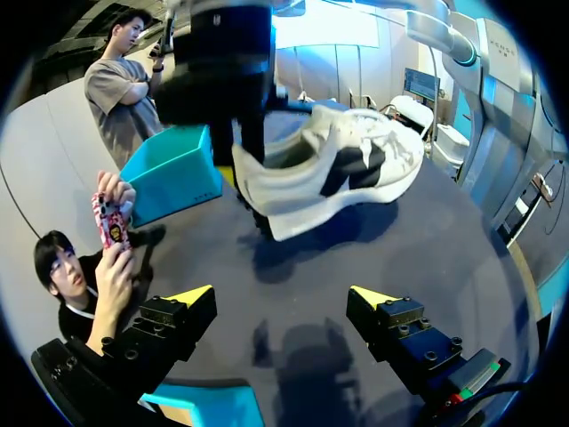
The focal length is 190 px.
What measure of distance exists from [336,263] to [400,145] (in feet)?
0.675

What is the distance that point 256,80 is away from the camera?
0.235 ft

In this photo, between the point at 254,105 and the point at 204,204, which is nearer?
the point at 254,105

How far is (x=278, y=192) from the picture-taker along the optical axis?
0.197 metres

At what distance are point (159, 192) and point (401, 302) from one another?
0.482 meters

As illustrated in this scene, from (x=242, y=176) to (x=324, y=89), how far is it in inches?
89.53

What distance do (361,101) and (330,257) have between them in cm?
196.9

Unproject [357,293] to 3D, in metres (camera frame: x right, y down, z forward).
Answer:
(0.044, 0.044, 0.098)

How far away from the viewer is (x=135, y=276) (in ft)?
1.050

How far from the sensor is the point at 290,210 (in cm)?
21.5

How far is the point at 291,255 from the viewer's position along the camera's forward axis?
0.316 meters

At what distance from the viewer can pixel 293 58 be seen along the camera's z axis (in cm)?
154.9

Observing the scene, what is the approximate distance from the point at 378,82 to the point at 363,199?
2519mm

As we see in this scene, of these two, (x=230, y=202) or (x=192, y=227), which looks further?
(x=230, y=202)

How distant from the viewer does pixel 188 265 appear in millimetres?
328

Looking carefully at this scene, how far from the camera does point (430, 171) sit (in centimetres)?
41.5

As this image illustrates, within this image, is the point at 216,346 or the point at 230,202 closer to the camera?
the point at 216,346

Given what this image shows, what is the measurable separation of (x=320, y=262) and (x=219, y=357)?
0.223 metres

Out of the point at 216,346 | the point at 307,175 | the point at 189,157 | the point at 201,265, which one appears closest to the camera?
the point at 307,175

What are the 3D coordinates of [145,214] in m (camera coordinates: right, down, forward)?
(-0.371, -0.008, 0.409)

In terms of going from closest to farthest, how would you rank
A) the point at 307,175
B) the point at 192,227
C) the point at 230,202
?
the point at 307,175 < the point at 192,227 < the point at 230,202

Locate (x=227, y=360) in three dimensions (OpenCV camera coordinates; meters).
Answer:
(-0.081, 0.208, 0.207)

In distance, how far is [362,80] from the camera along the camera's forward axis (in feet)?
5.596
